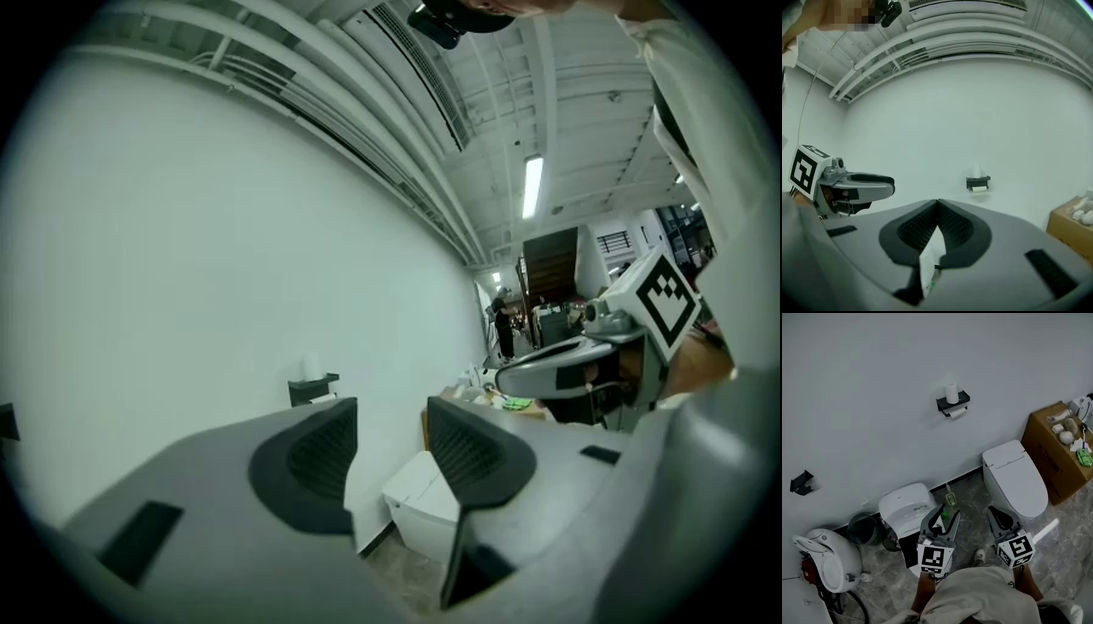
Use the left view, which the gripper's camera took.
camera-to-holder near <313, 387> distance	58.9 centimeters
the spot at <363, 156> vs the spot at <277, 289> depth delta	54.5 centimeters
which farther the spot at <438, 181> vs the spot at <518, 367>	the spot at <438, 181>
